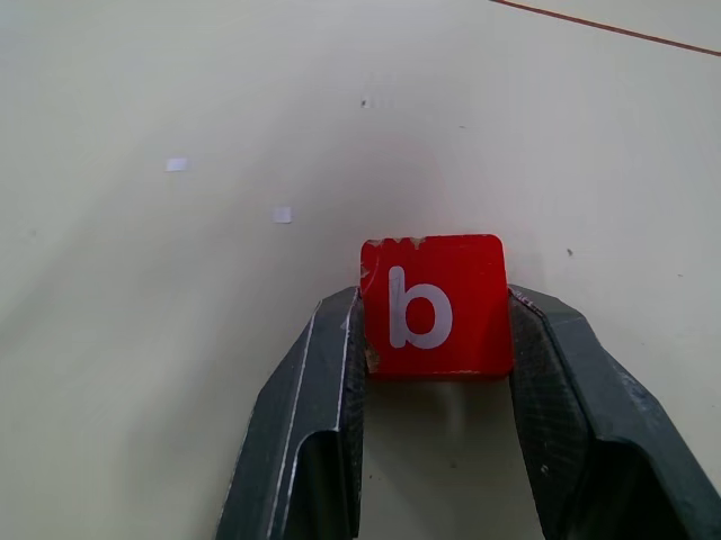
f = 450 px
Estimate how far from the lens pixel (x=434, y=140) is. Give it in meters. 0.133 m
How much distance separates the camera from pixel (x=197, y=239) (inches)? 4.8 in
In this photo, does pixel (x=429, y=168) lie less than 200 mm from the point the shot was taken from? yes
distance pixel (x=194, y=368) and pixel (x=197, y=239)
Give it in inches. 1.5 in
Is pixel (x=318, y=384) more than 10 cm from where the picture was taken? no
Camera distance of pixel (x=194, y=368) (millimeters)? 106 mm
